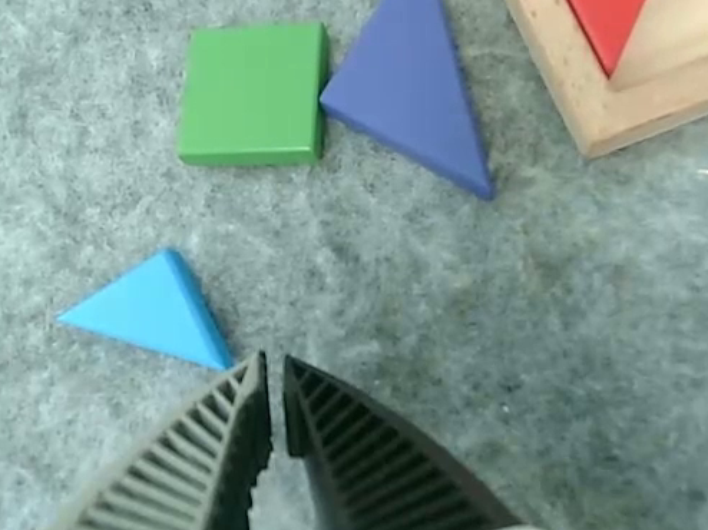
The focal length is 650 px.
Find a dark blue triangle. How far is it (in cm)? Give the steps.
Pixel: (413, 75)
Opposite edges: (325, 110), (460, 70)
Size in the image = sqrt((460 - 325)^2 + (110 - 70)^2) = 141 px
True size: about 3.5 cm
Depth = focal length * true size / size in the image = 650 * 3.5 / 141 = 16.1 cm
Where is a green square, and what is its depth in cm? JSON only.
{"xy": [251, 92], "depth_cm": 17.2}
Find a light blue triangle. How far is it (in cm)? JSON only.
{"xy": [149, 310], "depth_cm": 16.6}
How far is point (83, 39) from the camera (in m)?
0.197
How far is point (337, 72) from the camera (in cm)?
16.9
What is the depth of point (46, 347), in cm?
17.6
